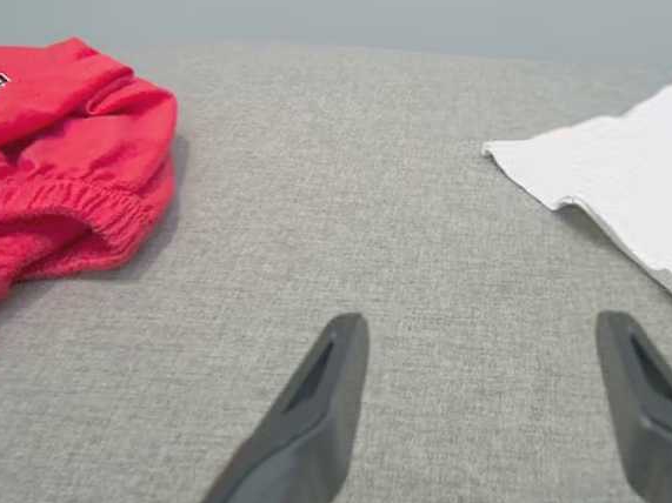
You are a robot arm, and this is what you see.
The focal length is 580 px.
Query: Which is closer to the camera if you compare the point at [617, 297] and the point at [297, 20]?
Result: the point at [617, 297]
Query: the camera and the point at [95, 293] less than 0.5 meters apart?
Result: yes
Query: What distance is there between the point at [175, 88] and the point at [458, 246]? Report lengths in meters.
Result: The distance is about 0.213 meters.
Query: What depth would a depth sensor at the camera report for the point at [458, 246]? Report lengths in meters.
Result: About 0.215 meters from the camera.
Query: Is the point at [517, 182] nearer to the camera than the point at [175, 88], or the other way round?
Result: The point at [517, 182] is in front.
